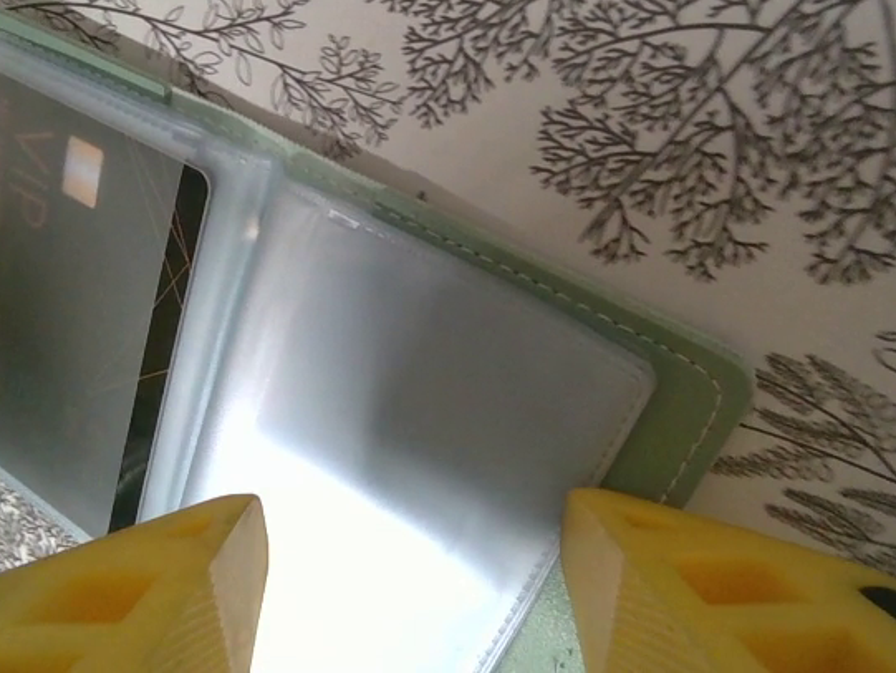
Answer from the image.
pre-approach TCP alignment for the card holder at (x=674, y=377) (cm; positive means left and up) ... (-3.5, +2.2)
